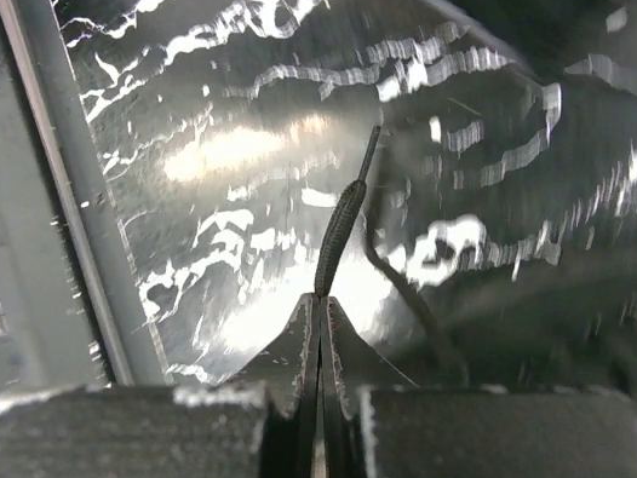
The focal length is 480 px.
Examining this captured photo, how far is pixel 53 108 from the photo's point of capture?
11.93 inches

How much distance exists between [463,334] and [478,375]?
0.020 m

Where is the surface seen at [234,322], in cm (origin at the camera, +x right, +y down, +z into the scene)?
(-4.9, 4.9, 28.0)

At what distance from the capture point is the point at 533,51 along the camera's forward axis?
9.17 inches

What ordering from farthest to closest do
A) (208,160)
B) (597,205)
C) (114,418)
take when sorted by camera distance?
(208,160), (597,205), (114,418)

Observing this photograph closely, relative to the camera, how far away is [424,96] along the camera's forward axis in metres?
0.247

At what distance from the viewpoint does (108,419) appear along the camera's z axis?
3.3cm

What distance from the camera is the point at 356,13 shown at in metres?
0.253

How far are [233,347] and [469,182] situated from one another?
163mm

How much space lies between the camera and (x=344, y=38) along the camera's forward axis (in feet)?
0.837

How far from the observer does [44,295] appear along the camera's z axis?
308mm

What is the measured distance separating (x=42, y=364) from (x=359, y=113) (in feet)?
0.846

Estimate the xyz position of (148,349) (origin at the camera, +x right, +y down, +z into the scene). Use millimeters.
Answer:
(-106, 69, 296)

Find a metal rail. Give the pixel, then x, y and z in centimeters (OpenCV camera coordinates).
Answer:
(42, 190), at (-17.7, -3.1, 30.6)

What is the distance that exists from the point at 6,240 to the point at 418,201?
0.873 feet

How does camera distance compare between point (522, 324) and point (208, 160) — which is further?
point (208, 160)

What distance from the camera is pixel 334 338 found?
0.341 ft

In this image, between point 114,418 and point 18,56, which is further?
point 18,56
